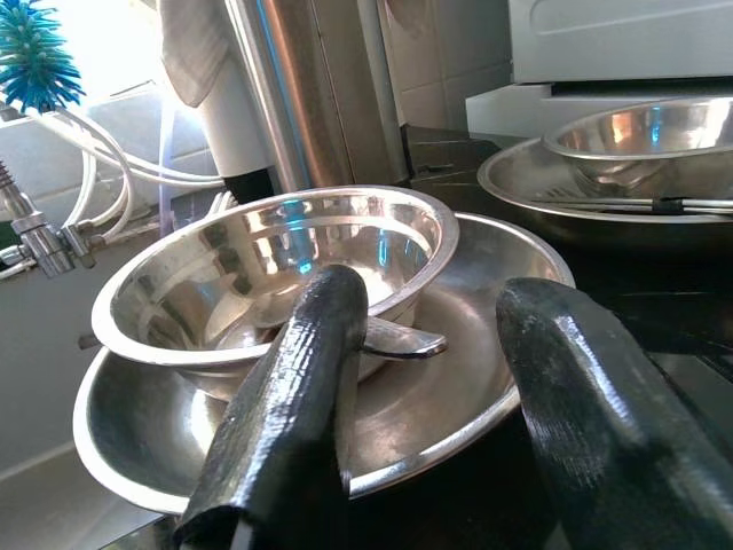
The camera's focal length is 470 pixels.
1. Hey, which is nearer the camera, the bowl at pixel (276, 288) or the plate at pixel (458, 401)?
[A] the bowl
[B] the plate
B
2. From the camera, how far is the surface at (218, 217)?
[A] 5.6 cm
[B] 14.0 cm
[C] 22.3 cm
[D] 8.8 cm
C
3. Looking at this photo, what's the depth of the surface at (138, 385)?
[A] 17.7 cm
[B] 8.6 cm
A
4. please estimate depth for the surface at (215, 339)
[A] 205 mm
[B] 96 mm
A
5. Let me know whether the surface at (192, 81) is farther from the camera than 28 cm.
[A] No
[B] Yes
B
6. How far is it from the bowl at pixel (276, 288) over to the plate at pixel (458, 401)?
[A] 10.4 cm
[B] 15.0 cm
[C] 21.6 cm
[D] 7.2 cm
A
